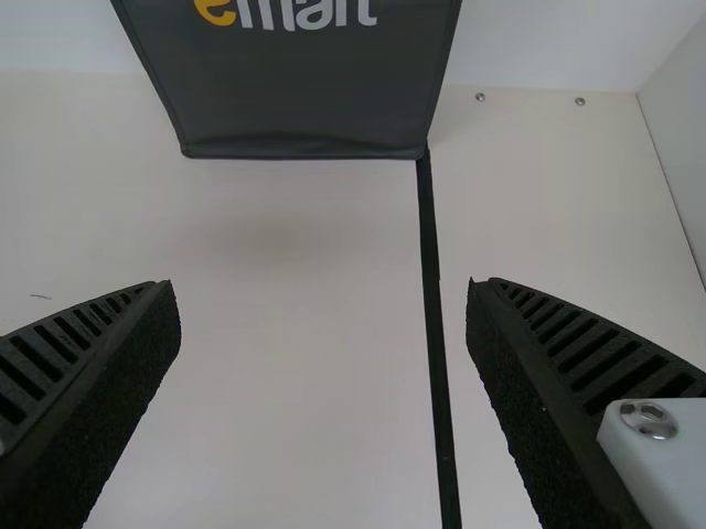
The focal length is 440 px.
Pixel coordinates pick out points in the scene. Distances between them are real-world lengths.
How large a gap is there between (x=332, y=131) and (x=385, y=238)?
0.136 meters

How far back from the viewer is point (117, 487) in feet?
1.222

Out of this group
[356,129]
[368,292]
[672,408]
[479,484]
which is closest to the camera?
[672,408]

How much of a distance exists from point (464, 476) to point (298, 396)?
16.9cm

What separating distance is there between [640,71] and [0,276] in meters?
0.813

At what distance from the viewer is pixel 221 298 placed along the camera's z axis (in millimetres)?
451

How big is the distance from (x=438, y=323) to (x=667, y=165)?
0.378 m

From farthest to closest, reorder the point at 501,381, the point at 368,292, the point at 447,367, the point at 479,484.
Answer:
the point at 368,292 → the point at 447,367 → the point at 479,484 → the point at 501,381

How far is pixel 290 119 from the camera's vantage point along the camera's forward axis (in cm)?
47.0

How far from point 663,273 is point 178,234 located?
1.807 ft

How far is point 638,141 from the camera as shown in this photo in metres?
0.572

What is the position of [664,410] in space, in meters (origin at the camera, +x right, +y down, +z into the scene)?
(0.045, 0.021, 0.062)

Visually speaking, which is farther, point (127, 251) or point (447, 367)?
point (127, 251)

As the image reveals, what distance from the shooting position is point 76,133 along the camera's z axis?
533 mm

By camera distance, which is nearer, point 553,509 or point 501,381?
point 553,509

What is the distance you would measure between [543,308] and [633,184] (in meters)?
0.554

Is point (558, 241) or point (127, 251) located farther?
point (558, 241)

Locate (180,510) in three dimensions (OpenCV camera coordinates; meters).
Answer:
(-0.149, 0.211, 0.367)

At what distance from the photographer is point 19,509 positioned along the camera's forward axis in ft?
0.203

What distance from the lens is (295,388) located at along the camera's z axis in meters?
0.415

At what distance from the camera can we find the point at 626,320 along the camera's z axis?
46.3 centimetres

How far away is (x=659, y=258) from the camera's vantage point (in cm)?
49.8

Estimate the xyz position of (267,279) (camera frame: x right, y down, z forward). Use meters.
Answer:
(-0.092, 0.016, 0.462)
